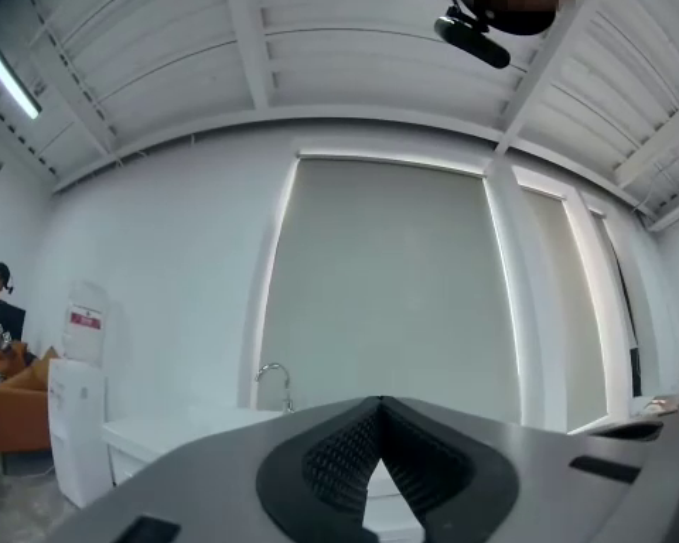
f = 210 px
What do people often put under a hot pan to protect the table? A trivet
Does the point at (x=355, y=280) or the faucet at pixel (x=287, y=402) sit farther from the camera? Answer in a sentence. Of the point at (x=355, y=280) and the faucet at pixel (x=287, y=402), the more distant from the viewpoint is the point at (x=355, y=280).
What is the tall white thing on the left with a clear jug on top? It is a water dispenser.
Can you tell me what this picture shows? A wide-angle view past a gripper's dark fingers shows a bright room with tall windows behind pale shades, a curved tap, a water cooler and part of an orange seat.
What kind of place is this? A white room with covered windows
